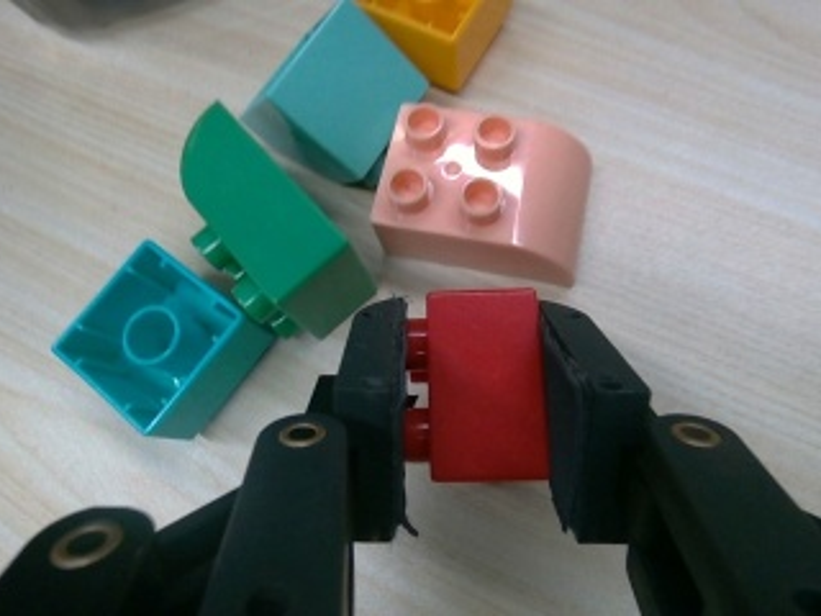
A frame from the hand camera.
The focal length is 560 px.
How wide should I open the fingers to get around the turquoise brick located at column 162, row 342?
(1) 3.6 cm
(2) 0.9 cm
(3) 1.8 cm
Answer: 1
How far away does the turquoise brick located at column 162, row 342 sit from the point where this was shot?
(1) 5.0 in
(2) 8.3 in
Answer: 1
